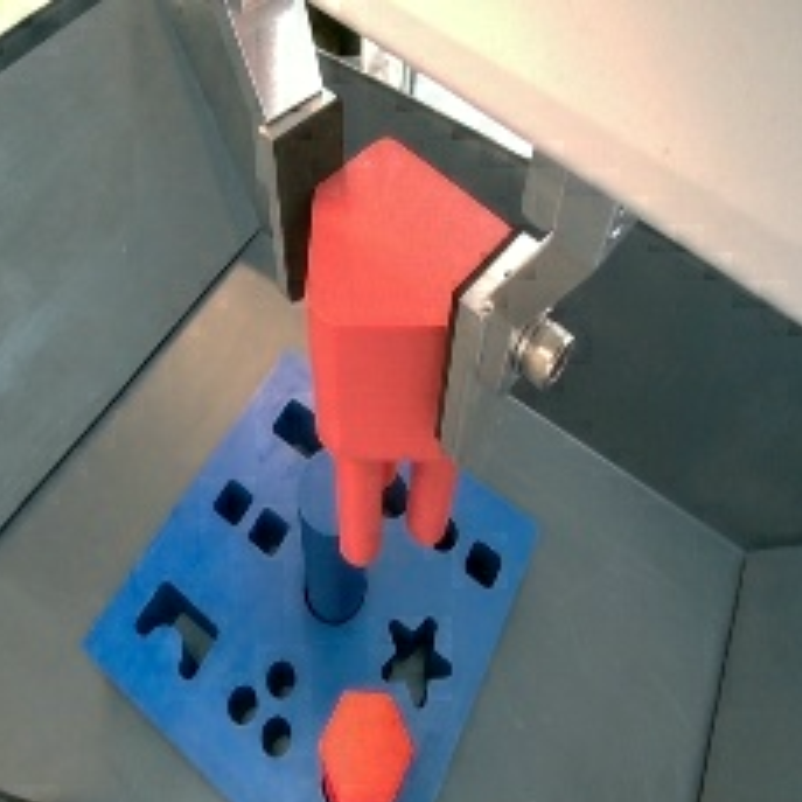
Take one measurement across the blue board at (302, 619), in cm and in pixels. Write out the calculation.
True size ~ 22.5 cm
Endpoints: (167, 525), (460, 729)
Size in pixels = sqrt((460 - 167)**2 + (729 - 525)**2) = 357 px
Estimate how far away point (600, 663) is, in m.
0.41
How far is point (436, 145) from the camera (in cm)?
44.7
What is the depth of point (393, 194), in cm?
13.8
